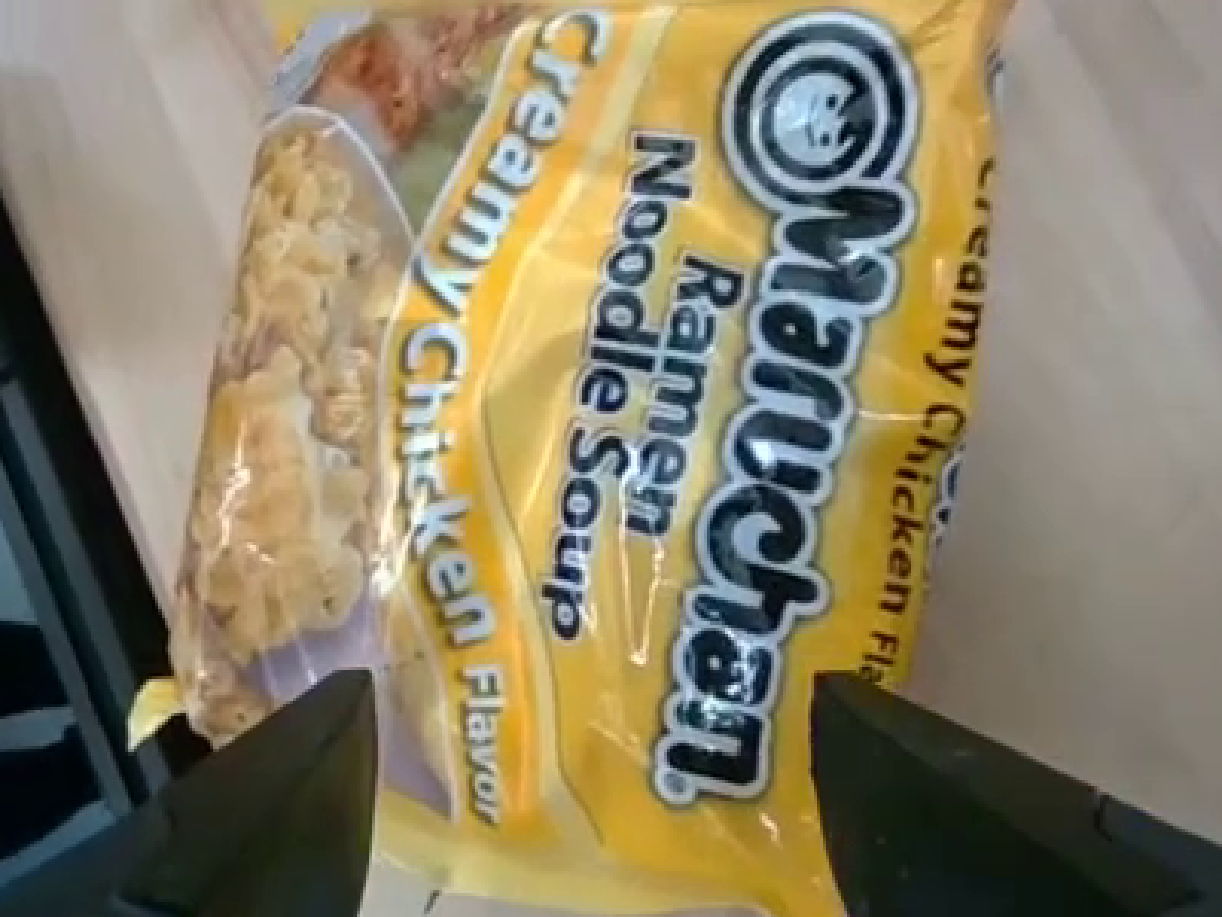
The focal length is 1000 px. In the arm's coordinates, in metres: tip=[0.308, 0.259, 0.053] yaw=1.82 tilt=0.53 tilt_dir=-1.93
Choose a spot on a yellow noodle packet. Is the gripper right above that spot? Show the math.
Yellow noodle packet: pixel (589, 458)
Spot straight below the gripper: (668, 686)
Error right in the picture ≈ -0.012 m
Error up in the picture ≈ 0.029 m
Picture right, in the arm's axes = (cos(yaw), sin(yaw)) = (cos(1.82), sin(1.82)) = (-0.247, 0.969)
Picture up, in the arm's axes = (-sin(yaw), cos(yaw)) = (-0.969, -0.247)
Move = error right * picture right + error up * picture up = -0.012 * (-0.247, 0.969) + 0.029 * (-0.969, -0.247) = (-0.025, -0.019) m
New position = tip + move = (0.308, 0.259) + (-0.025, -0.019) = (0.283, 0.240) m
Distance to move = sqrt((-0.025)^2 + (-0.019)^2) = 0.031 m
Lined up (within 0.02 m)? 0.031 >= 0.02, so no
